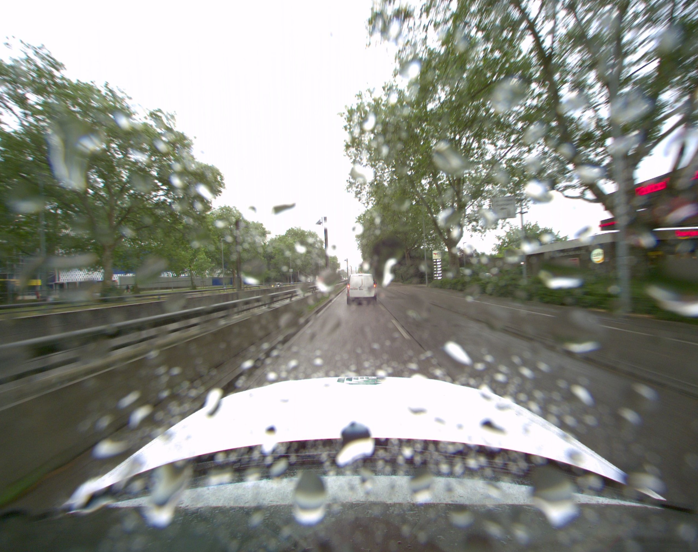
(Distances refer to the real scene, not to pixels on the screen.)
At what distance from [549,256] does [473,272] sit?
9965 millimetres

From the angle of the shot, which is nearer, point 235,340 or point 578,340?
point 235,340

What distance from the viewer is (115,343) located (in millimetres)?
11336

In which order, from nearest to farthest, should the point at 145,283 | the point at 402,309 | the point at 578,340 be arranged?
the point at 578,340 → the point at 402,309 → the point at 145,283

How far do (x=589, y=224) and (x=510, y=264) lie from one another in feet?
79.7

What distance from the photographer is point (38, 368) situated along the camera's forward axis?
8.58 meters

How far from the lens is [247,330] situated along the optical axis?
18.0ft

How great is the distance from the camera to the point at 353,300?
14.7 metres

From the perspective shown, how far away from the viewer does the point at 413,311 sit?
11.6 meters

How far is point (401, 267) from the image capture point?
169 ft

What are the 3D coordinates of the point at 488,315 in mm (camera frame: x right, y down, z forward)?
(4881, 1370, 9195)

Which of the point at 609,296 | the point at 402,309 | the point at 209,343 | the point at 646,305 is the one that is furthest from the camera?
the point at 402,309

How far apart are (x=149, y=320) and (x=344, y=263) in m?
9.87

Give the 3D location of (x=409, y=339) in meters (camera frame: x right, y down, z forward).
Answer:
(1.49, 1.53, 6.53)

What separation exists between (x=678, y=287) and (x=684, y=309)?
58 centimetres

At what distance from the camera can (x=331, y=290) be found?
77.3 feet

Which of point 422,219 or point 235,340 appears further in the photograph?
point 422,219

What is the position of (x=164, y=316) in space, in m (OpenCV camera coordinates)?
(-9.56, 2.09, 14.10)

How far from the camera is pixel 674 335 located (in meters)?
5.30

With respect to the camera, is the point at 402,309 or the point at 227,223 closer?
the point at 402,309

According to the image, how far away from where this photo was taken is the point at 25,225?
99.7 ft

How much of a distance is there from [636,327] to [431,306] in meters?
7.79

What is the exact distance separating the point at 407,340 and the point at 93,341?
11.8 metres
